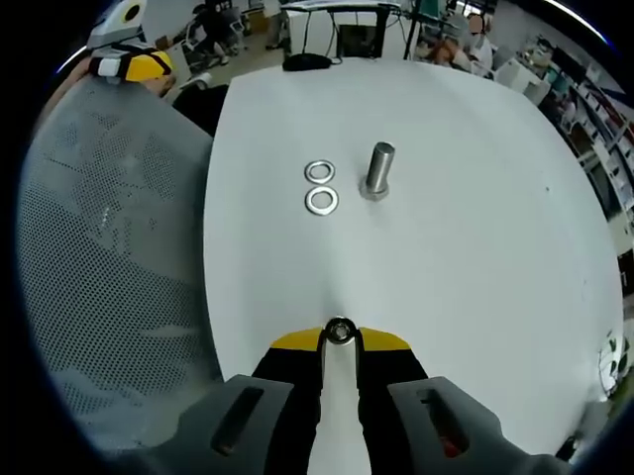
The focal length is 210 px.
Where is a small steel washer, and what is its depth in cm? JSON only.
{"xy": [322, 212], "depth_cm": 21.6}
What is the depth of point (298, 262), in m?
0.20
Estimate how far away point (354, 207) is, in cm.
21.9
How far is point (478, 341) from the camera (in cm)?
16.1
